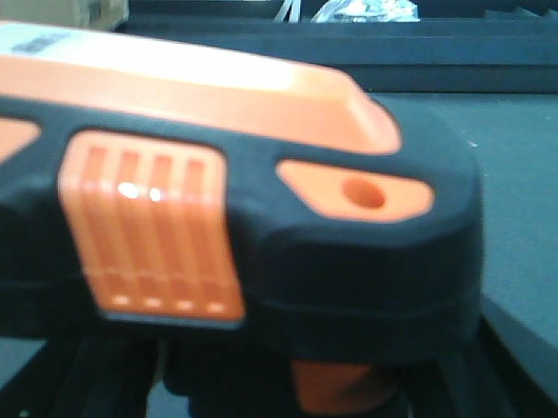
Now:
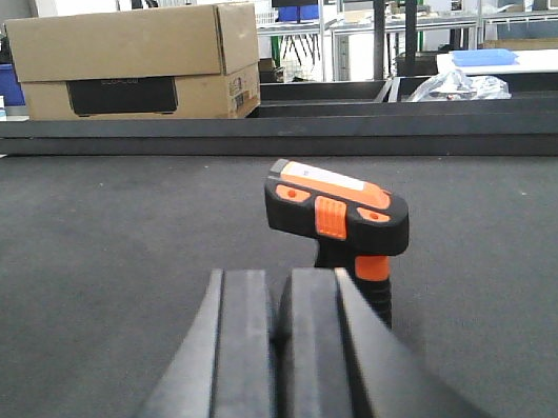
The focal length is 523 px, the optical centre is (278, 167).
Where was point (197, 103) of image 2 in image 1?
[27, 10]
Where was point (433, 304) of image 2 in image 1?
hidden
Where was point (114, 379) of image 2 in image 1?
out of view
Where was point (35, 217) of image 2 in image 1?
out of view
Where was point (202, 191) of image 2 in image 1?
hidden
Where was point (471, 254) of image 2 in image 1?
hidden
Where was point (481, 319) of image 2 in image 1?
hidden
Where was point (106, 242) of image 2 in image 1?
out of view
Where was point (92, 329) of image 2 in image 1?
out of view
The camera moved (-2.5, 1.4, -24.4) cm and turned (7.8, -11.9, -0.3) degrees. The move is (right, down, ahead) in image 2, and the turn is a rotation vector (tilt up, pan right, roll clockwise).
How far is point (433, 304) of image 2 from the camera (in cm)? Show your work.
Same point in image 1: hidden, so can't triangulate
Depth by eye ~ 52.6 cm
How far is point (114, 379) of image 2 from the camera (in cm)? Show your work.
Same point in image 1: out of view, so can't triangulate
Depth by eye ~ 46.6 cm
